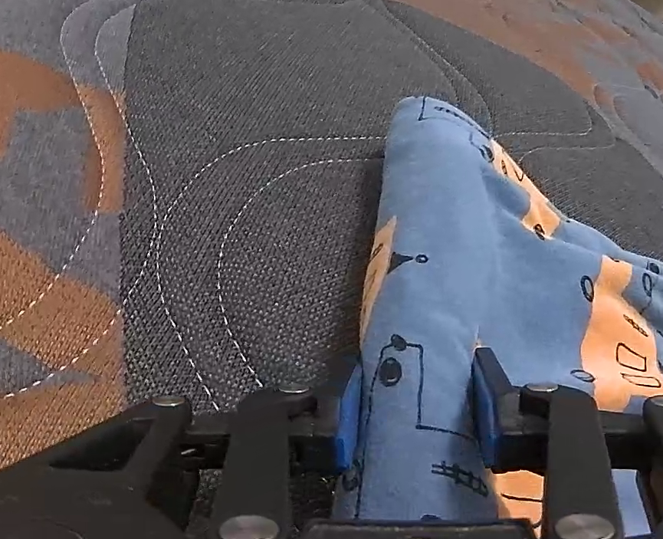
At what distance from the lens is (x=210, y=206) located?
21.1 centimetres

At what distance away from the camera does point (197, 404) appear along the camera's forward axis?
0.16m

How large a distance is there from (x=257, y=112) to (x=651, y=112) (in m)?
0.46

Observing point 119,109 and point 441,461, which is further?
point 119,109

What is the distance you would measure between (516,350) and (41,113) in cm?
20.4

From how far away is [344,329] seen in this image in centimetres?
19.1

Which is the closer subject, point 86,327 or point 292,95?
point 86,327

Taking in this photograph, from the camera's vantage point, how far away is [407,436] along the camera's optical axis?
128 mm

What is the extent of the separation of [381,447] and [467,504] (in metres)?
0.02

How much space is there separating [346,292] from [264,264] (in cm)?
3.1

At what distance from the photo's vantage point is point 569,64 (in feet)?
1.68

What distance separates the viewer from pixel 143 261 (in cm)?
18.3

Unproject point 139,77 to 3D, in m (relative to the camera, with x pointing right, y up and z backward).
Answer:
(-0.095, 0.089, -0.253)

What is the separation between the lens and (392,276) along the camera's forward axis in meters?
0.16

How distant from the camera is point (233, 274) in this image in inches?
7.60

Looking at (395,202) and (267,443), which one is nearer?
(267,443)

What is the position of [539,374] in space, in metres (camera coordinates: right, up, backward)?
(0.063, -0.033, -0.165)

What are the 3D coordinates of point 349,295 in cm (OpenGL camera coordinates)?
(0.6, -0.9, -20.2)

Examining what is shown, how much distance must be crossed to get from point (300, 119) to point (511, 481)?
0.20 meters

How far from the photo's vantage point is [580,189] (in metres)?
0.33

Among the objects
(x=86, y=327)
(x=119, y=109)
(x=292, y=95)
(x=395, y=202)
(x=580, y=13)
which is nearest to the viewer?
(x=86, y=327)

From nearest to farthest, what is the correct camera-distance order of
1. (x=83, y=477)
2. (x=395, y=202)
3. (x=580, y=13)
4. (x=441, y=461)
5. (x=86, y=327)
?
(x=83, y=477) → (x=441, y=461) → (x=86, y=327) → (x=395, y=202) → (x=580, y=13)

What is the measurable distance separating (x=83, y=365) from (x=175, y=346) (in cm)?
2.9
